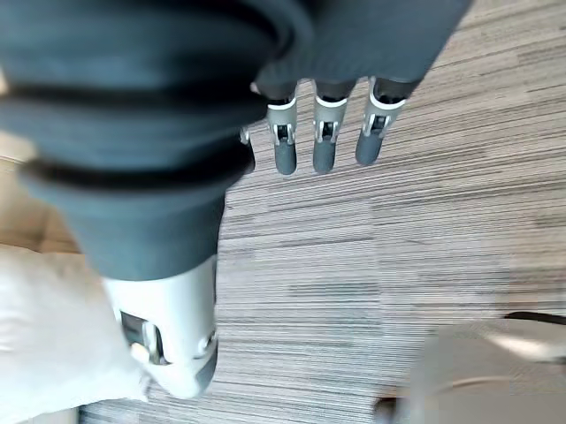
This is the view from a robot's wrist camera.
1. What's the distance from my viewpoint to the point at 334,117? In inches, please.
5.8 in
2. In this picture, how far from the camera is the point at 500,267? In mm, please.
529 mm
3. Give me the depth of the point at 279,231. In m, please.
0.714 m
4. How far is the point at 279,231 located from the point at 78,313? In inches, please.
19.8 in
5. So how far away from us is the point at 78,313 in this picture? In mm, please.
638 mm
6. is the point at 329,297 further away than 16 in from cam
yes
